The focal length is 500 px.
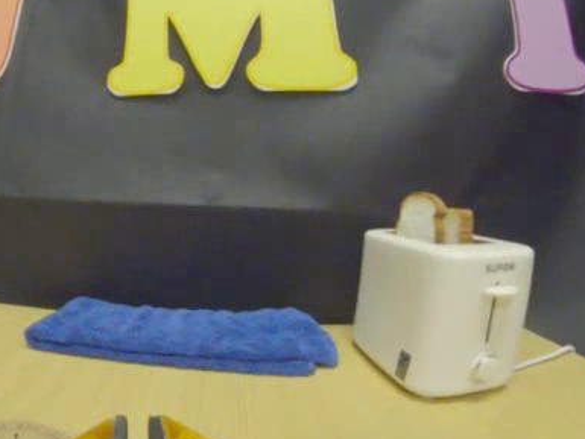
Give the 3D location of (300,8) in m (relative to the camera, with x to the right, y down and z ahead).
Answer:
(0.032, -0.353, 0.694)

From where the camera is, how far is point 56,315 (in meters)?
0.58

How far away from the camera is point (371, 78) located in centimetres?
69.0

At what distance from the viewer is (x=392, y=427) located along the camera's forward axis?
1.307ft

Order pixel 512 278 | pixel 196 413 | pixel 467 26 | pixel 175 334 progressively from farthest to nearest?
pixel 467 26
pixel 175 334
pixel 512 278
pixel 196 413

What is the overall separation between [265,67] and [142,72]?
191 millimetres

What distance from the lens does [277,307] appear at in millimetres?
746

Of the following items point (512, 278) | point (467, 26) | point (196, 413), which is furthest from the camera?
point (467, 26)

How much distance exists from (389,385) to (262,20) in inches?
22.80

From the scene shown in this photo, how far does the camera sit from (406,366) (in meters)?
0.49

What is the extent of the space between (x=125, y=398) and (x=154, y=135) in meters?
0.46

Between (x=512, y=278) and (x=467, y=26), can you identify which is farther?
(x=467, y=26)

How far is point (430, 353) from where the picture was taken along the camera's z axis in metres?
0.46

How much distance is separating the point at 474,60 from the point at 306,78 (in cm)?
25.5

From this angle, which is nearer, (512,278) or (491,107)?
(512,278)

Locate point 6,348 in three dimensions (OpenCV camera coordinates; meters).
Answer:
(-0.319, 0.171, 0.489)

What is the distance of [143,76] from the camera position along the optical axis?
2.364ft

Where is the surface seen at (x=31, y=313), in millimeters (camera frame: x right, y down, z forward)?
(-374, 157, 647)

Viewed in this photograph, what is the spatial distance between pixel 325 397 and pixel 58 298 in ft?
1.69

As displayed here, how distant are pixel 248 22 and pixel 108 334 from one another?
0.54m

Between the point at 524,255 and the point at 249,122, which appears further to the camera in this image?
the point at 249,122

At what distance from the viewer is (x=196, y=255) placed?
73.6cm

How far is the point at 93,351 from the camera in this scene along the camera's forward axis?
1.684 feet
